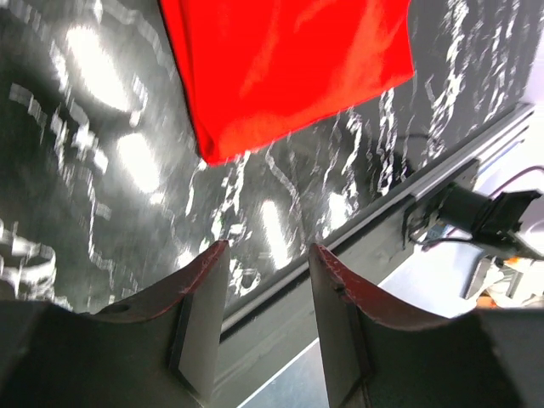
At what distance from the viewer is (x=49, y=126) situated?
17.6cm

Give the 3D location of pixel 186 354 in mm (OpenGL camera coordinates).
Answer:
(-21, -37, -81)

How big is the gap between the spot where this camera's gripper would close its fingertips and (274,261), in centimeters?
19.1

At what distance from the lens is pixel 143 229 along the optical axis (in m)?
0.234

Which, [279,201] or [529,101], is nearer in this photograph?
[279,201]

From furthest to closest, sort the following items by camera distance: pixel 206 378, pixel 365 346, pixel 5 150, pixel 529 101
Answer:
pixel 529 101 > pixel 5 150 > pixel 206 378 > pixel 365 346

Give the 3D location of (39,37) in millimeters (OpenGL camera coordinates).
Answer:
(-114, 82, -160)

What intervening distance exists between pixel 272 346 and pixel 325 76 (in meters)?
0.305

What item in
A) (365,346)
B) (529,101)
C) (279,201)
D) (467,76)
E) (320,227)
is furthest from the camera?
(529,101)

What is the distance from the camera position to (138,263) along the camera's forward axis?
242mm

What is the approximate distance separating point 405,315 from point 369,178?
328 millimetres

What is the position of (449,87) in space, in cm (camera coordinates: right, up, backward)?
(22.1, 15.0, -41.2)

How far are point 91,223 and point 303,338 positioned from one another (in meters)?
0.314

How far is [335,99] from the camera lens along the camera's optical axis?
27.4 cm

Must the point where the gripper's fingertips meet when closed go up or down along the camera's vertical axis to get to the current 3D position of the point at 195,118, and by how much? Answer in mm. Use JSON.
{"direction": "up", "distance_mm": 78}

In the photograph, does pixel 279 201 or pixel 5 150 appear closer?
pixel 5 150

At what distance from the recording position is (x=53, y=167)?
0.185 meters

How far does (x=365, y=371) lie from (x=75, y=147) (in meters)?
0.192

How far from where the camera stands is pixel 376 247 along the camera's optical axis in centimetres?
45.8

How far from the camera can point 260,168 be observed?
27.8 centimetres

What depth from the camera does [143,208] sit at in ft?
0.748

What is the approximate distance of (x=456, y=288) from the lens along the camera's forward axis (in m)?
0.807

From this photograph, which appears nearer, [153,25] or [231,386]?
[153,25]

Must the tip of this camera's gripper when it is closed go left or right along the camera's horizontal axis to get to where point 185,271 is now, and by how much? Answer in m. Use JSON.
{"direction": "left", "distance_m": 0.026}

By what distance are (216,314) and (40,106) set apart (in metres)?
0.144

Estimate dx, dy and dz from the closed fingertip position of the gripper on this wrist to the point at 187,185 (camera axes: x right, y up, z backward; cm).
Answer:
(-6.1, 3.5, -9.3)

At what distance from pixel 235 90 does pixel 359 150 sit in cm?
17.5
